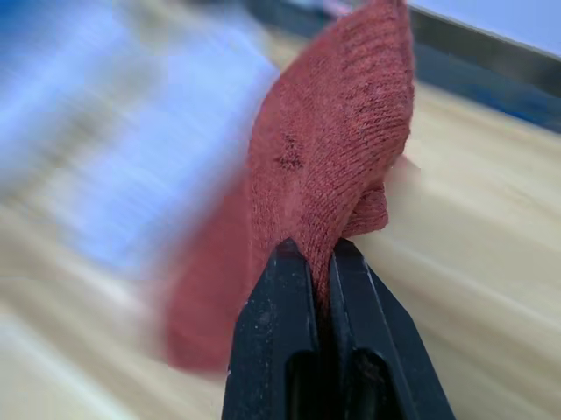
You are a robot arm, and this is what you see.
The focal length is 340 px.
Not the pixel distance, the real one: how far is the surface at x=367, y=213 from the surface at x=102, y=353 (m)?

0.183 m

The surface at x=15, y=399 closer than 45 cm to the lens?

Yes

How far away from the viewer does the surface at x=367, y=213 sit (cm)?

10.5 cm

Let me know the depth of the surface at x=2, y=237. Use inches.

9.4 in

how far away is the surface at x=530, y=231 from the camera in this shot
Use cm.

19.2 cm

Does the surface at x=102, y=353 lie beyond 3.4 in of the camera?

Yes

